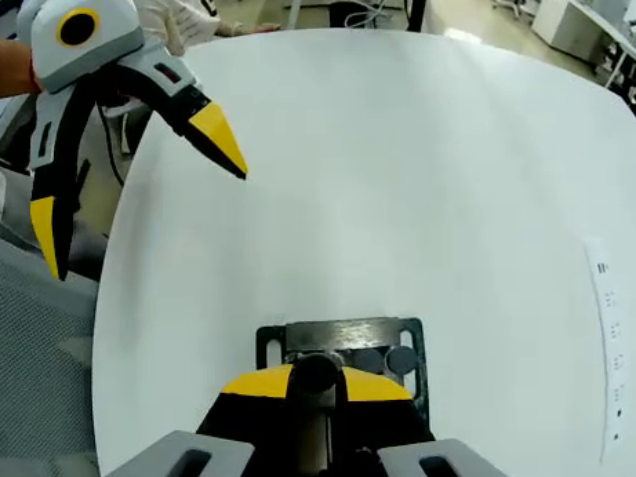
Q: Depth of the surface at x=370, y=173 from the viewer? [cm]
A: ~30.1 cm
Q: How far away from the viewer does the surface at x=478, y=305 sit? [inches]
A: ~9.4 in
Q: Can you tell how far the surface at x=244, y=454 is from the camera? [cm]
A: ~5.2 cm
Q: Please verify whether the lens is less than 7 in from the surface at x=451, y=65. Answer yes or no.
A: No
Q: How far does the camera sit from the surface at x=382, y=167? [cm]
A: ~30.4 cm
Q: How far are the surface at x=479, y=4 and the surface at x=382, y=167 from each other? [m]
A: ~3.784 m
